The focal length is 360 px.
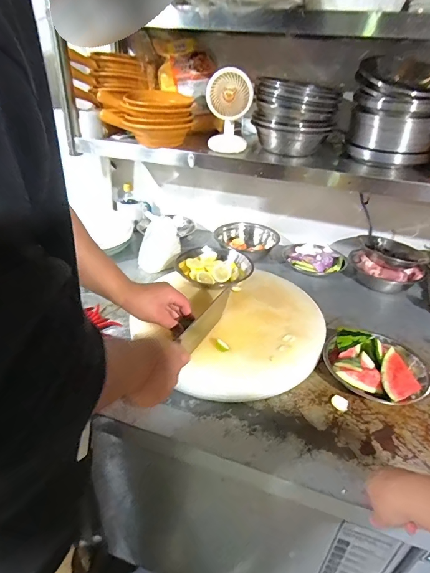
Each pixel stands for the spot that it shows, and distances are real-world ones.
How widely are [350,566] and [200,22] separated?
1.06 m

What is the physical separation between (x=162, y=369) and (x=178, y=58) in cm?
79.5

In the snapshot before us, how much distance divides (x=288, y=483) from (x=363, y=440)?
0.512ft

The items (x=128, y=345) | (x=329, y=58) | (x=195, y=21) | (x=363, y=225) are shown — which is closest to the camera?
(x=128, y=345)

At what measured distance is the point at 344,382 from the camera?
67.8 centimetres

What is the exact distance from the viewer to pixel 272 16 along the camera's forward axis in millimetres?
696

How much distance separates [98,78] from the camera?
3.040 ft

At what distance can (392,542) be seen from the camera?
0.55m

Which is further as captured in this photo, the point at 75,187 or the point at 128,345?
the point at 75,187

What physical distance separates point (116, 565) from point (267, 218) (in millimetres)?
1105

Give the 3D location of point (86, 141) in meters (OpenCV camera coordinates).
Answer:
(-0.330, -0.373, 0.937)

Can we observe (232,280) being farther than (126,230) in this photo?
No

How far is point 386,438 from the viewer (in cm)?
61.4

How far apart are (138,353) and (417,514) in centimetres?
36.7

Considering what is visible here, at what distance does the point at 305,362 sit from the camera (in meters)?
0.71

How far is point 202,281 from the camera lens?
87.1 cm

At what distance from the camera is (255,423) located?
24.75 inches

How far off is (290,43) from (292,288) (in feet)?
2.21

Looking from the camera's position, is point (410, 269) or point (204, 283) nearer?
point (204, 283)

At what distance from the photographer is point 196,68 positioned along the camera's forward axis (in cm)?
92.4

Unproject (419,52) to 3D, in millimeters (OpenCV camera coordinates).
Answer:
(533, -613, 950)

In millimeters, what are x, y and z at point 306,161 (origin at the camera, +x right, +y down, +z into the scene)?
(225, -305, 889)

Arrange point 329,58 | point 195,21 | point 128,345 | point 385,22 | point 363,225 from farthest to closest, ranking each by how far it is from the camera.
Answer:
1. point 363,225
2. point 329,58
3. point 195,21
4. point 385,22
5. point 128,345
